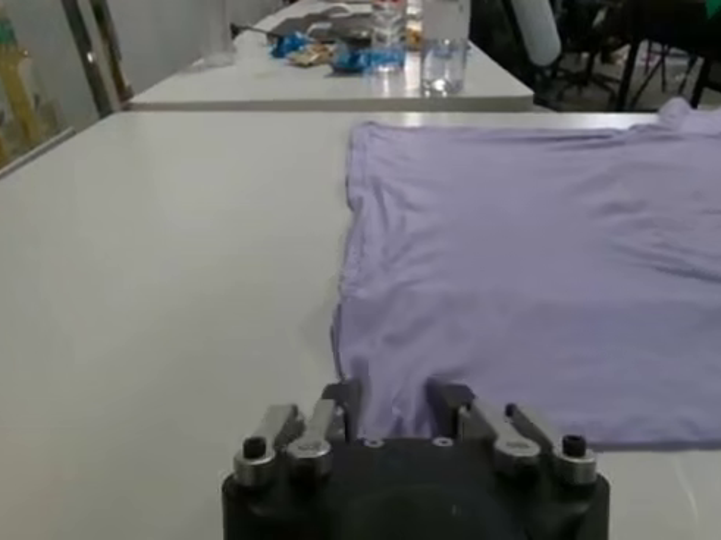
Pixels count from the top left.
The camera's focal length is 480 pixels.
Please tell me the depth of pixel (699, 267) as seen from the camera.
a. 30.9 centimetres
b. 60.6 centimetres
a.
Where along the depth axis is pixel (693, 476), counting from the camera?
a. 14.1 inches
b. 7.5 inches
b.
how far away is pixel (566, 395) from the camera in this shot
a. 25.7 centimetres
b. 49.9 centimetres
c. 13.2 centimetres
a.
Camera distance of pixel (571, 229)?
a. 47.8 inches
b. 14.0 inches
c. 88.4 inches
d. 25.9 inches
b.
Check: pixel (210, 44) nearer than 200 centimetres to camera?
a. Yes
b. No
a.
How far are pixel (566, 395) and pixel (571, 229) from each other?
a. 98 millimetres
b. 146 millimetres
b.
